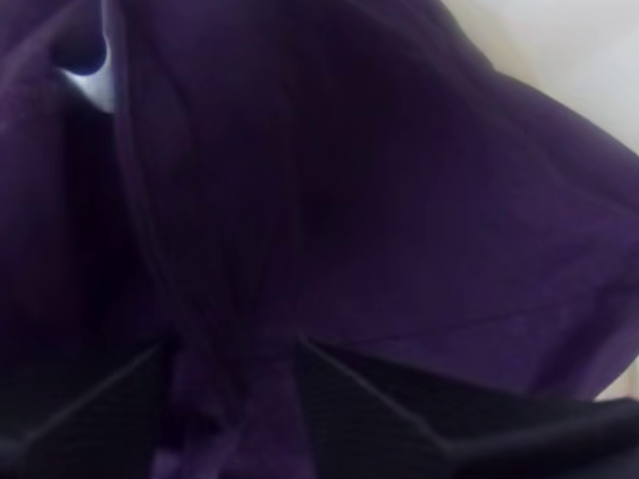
In terms of distance to the camera, between point (123, 169) and point (468, 4) the larger belongs to point (468, 4).
In terms of distance to the camera, between point (585, 91) and point (116, 12) the larger belongs to point (585, 91).
From point (115, 96) to point (468, 4) it is 58.7 cm.
distance from point (138, 207) to point (585, 91) is roughly 201.7 cm
In camera coordinates, point (115, 96) has a depth of 14.6 cm.
The range from the camera to point (112, 31) is 15.2 cm.
Relative to the camera, point (138, 207) sits at a depth of 14.1 cm.
